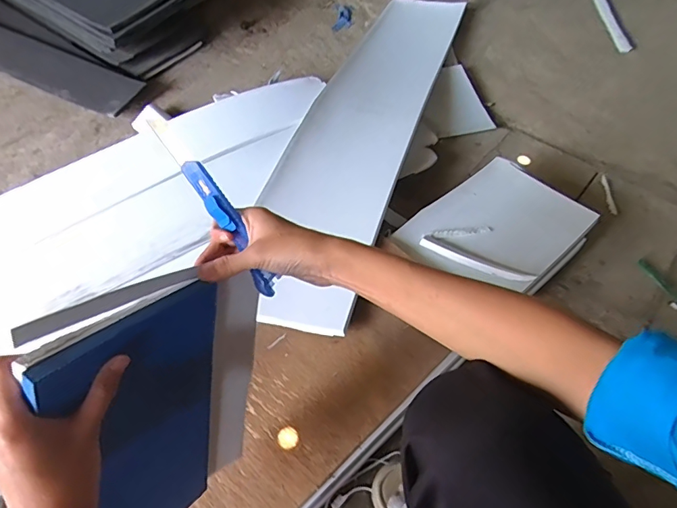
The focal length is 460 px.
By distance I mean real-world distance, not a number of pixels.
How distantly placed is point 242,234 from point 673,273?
0.819 metres

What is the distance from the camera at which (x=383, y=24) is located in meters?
1.261

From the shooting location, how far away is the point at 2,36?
4.171ft

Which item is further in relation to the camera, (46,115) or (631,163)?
(46,115)

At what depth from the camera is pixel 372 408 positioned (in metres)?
0.618

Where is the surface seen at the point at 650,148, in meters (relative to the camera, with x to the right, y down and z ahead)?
(0.695, -0.236, 1.028)

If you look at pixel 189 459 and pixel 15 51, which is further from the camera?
pixel 15 51

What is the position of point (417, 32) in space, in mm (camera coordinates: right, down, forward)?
(210, -585, 1218)

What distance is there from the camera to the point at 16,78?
1.199m

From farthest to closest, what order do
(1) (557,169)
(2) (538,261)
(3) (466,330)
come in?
(1) (557,169)
(2) (538,261)
(3) (466,330)

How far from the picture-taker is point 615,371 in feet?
0.920

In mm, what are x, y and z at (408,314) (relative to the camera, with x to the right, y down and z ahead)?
(55, 47, 360)

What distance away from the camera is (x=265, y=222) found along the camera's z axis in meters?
0.382

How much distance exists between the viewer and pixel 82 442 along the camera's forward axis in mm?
294

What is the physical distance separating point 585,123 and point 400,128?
457 mm

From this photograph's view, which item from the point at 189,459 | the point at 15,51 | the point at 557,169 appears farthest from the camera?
the point at 15,51

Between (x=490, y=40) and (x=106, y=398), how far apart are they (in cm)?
127.5

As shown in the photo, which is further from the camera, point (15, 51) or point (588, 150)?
point (15, 51)

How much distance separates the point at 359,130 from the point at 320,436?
61.2 cm

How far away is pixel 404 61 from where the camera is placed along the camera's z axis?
115.6cm

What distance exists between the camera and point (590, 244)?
877 mm

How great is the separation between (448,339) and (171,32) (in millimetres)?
1217

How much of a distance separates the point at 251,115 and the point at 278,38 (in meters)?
0.411
